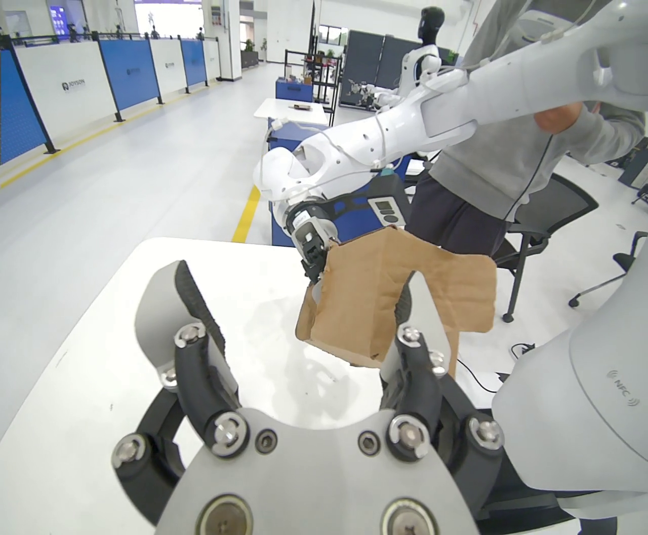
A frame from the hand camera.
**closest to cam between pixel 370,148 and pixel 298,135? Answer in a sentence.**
Of pixel 370,148 and pixel 298,135, the lower depth value goes to pixel 370,148.

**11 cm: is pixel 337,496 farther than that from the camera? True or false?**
false

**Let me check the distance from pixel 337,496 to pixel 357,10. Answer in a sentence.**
The real-world distance between pixel 337,496 and pixel 357,10 is approximately 783.0 cm.

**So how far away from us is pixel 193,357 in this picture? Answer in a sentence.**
Along the camera's viewing axis, pixel 193,357 is 7.6 cm out.

